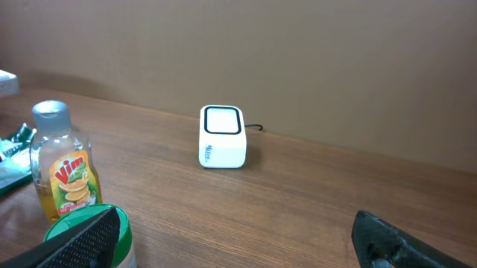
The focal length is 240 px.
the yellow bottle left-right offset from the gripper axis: left: 19.3 cm
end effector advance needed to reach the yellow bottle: 15.2 cm
